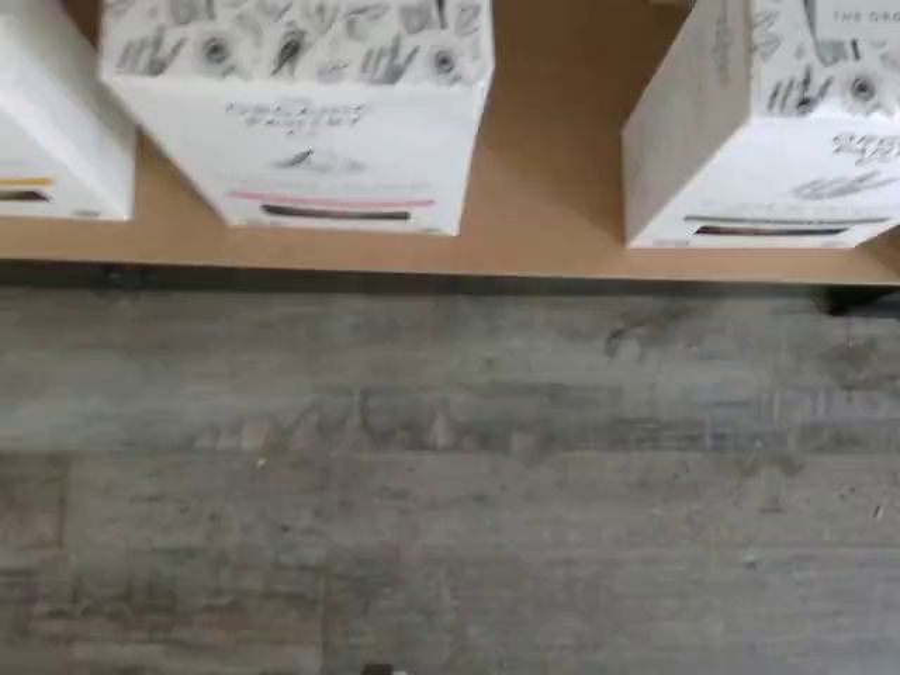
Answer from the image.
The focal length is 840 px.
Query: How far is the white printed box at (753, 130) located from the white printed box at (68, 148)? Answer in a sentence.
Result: They're about 27.2 cm apart.
